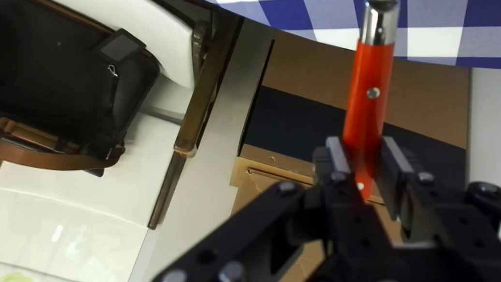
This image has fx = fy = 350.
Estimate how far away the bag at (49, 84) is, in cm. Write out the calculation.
True span ~ 33.9 cm
Edge pixels: (17, 162), (79, 14)
Span in the image = sqrt((79 - 17)**2 + (162 - 14)**2) = 160 px
Depth = focal length * true span / span in the image = 350 * 33.9 / 160 = 74.2 cm
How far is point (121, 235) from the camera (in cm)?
102.7
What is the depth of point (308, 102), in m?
0.833
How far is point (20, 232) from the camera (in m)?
1.011
